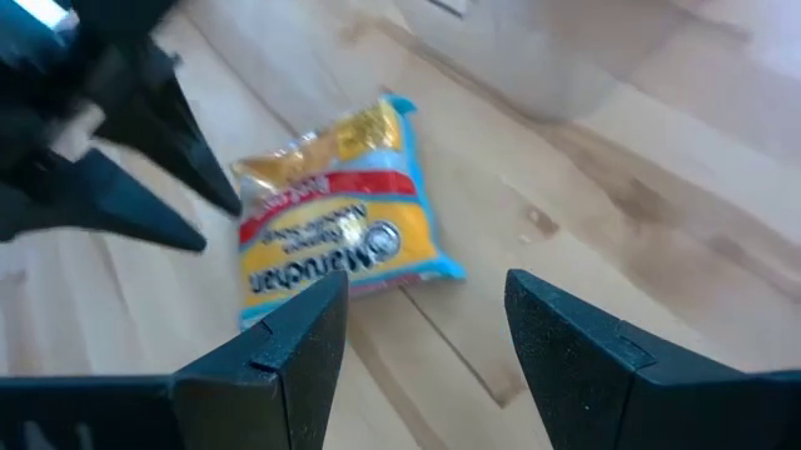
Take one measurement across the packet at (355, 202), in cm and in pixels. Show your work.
True size ≈ 11.6 cm
Edge pixels: (240, 228), (423, 187)
Apparent size = √((423 − 240)² + (228 − 187)²) = 188 px
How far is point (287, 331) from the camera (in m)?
0.071
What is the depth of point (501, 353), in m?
0.206
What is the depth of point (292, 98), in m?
0.334
